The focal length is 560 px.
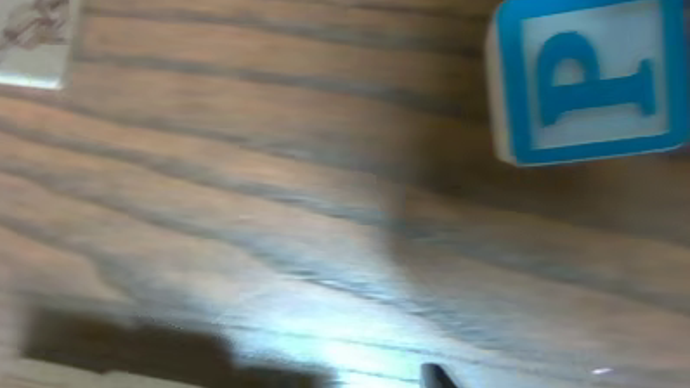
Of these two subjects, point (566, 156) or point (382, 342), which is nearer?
point (566, 156)

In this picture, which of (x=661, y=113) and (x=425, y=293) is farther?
(x=425, y=293)

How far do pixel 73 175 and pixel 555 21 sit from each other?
12.2 cm

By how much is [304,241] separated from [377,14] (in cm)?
5.6

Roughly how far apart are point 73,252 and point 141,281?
0.068ft

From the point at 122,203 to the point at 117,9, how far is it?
4.9 cm

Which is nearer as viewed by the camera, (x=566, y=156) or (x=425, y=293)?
(x=566, y=156)

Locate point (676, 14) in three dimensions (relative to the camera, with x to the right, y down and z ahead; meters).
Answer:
(0.054, -0.029, 0.092)

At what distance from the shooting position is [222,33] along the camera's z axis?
0.137 meters

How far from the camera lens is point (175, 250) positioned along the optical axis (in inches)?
5.69

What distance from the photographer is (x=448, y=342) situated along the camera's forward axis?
0.134m

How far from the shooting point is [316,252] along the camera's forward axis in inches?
5.43

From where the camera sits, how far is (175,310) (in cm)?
14.6

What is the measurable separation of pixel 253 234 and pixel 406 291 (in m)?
0.040

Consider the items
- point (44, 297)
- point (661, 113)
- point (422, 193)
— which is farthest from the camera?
point (44, 297)

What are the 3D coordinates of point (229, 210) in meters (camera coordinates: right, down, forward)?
(-0.029, 0.004, 0.141)

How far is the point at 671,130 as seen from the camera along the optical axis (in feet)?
0.306

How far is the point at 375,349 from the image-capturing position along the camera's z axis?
0.137 meters

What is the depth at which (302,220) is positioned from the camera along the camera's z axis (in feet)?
0.452

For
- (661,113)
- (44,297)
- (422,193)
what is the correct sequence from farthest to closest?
1. (44,297)
2. (422,193)
3. (661,113)

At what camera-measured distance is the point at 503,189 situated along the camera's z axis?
0.129 meters

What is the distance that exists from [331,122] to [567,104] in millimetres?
56

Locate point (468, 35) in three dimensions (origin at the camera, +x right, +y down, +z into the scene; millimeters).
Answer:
(28, -35, 127)
